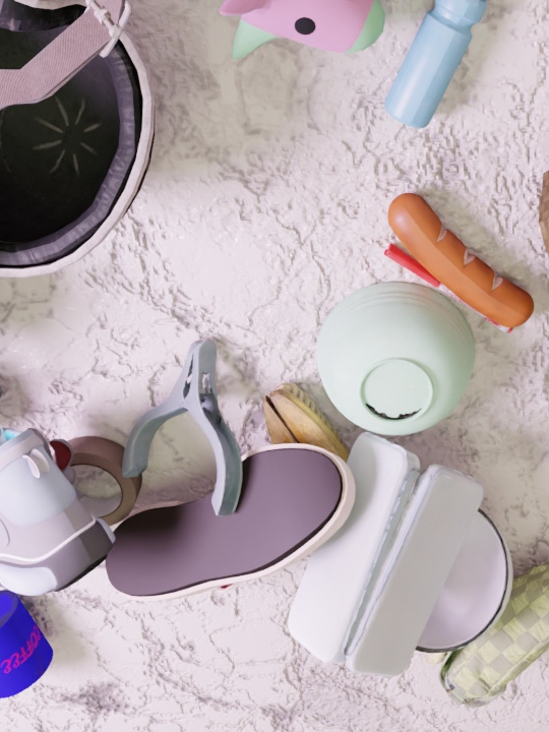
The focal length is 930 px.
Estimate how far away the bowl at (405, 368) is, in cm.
85.4
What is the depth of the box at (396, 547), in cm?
88.1
